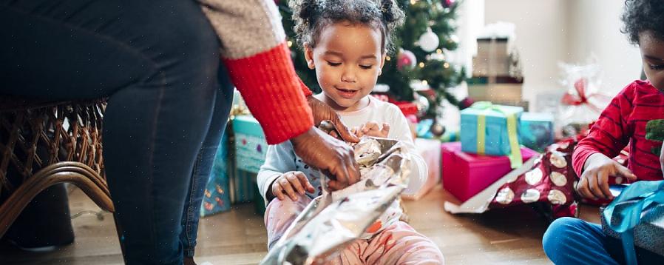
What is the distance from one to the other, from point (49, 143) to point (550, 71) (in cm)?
267

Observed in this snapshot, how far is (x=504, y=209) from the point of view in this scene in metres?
1.61

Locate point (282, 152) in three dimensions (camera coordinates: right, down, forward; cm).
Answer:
(-10, 4, 109)

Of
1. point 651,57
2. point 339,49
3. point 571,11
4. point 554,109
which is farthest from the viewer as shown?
point 571,11

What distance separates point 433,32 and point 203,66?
162cm

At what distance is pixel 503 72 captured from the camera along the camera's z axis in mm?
2566

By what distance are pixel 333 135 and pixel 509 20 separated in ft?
7.64

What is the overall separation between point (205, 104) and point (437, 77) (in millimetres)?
1582

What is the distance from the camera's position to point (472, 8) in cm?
294

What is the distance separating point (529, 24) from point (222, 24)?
103 inches

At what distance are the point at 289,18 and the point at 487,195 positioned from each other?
2.88 ft

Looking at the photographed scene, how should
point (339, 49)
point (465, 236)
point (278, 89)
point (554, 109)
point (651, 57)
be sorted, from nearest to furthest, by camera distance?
1. point (278, 89)
2. point (651, 57)
3. point (339, 49)
4. point (465, 236)
5. point (554, 109)

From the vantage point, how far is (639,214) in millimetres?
758

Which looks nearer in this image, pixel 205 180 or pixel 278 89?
pixel 278 89

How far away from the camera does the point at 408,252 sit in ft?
2.95

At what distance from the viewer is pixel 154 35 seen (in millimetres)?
623

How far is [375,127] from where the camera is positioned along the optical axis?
3.16 ft

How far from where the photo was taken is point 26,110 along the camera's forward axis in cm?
86

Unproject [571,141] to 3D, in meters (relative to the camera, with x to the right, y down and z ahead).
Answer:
(0.68, 0.02, 1.49)

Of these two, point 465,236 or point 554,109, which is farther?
point 554,109

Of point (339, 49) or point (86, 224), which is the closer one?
point (339, 49)

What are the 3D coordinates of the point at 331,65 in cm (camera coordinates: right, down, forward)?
(0, -14, 107)

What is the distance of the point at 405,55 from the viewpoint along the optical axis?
6.46 ft
